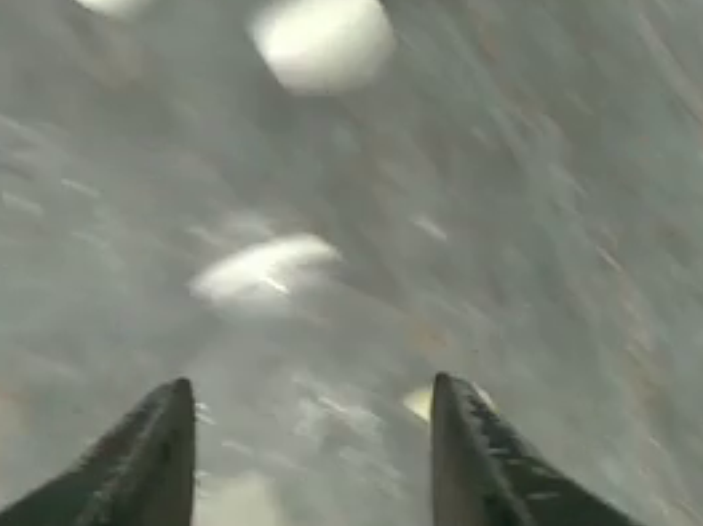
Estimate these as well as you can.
**What's the range from the camera to pixel <356, 356> (metres)? Digits only.**
0.341

**Distance of pixel <522, 78> from camera < 0.5 metres?**
yes

**How far would I have to move to get from pixel <471, 263> to pixel <418, 14> in a straight line (metres)? Digits only.**
0.082

